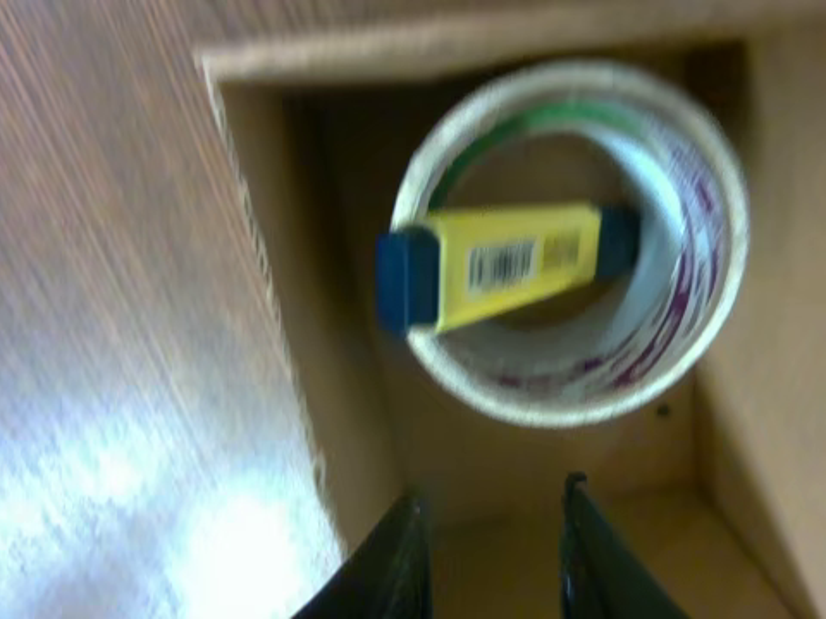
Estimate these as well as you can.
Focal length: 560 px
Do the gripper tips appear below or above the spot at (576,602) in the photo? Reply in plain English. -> In the photo, the gripper tips are above the spot at (576,602).
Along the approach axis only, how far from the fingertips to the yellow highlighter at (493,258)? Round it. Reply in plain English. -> Along where the gripper points, the separation between its tips and the yellow highlighter at (493,258) is 6 cm.
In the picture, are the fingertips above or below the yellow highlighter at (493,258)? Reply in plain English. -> In the picture, the fingertips are below the yellow highlighter at (493,258).
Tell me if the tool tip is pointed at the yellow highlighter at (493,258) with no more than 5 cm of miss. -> Yes
